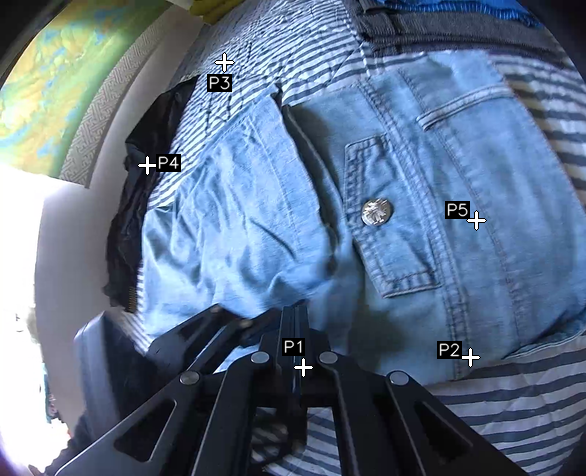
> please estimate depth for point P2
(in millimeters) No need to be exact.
About 96 mm from the camera.
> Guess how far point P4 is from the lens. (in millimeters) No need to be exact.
Depth: 473 mm.
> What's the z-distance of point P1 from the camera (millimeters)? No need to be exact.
Roughly 77 mm from the viewpoint.
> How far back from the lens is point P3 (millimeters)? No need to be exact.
The depth is 373 mm.
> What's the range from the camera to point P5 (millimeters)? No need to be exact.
Somewhere near 100 mm.
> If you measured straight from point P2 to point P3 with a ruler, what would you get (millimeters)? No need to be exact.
Looks like 635 mm.
